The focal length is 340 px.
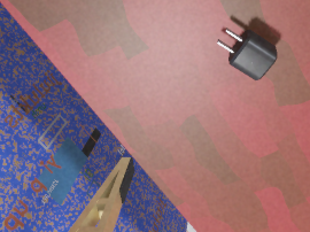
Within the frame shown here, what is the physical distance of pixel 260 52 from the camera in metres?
0.264

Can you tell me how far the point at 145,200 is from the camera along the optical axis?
0.746m

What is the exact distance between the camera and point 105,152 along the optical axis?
0.699 meters

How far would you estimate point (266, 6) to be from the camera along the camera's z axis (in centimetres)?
26.7

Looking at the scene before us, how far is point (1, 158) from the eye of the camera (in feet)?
1.712

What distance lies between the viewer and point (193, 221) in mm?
436

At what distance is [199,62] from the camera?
0.311 meters
